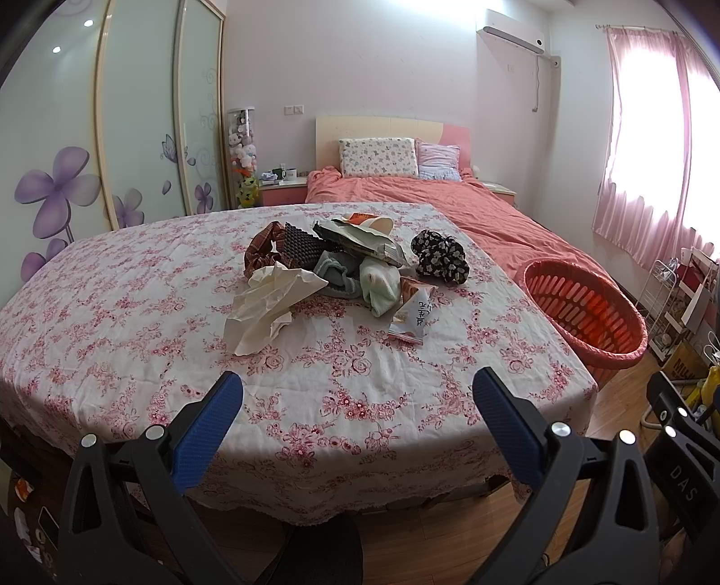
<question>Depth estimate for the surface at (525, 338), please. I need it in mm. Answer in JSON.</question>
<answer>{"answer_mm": 267}</answer>
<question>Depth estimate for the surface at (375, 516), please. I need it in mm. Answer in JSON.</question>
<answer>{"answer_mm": 647}</answer>
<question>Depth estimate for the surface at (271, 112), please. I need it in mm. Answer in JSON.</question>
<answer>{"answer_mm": 2072}</answer>
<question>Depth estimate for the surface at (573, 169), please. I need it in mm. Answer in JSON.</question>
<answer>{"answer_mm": 2116}</answer>
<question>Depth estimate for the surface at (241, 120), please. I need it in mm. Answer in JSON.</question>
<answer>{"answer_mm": 1929}</answer>
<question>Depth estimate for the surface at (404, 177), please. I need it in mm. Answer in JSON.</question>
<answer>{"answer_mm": 2240}</answer>
